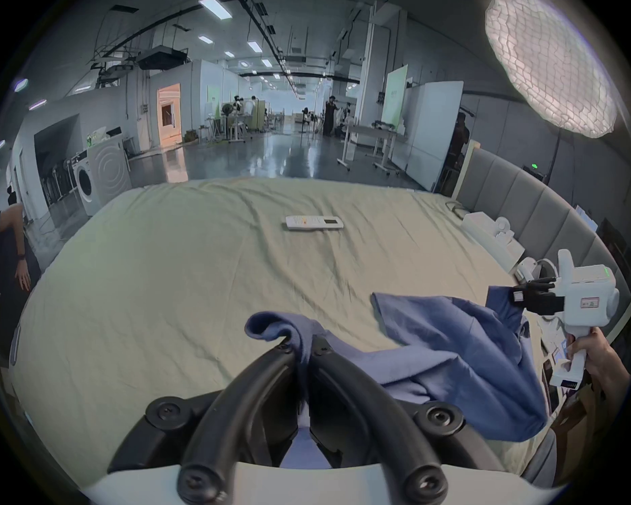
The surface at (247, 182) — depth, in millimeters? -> About 740mm.
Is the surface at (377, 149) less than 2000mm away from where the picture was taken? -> Nope.
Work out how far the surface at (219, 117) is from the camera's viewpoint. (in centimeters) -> About 468.8cm.
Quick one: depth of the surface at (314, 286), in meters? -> About 0.357m.
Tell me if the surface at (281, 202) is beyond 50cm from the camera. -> Yep.
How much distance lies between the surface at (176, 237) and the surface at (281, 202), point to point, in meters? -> About 0.342m.
